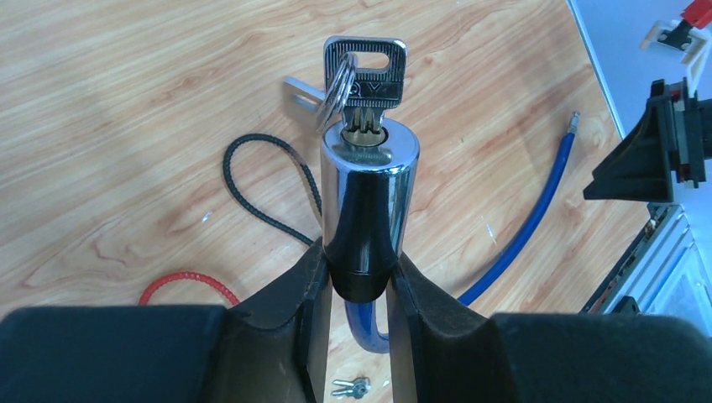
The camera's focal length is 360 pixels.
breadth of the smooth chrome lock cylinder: 23 mm
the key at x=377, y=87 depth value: 82 mm
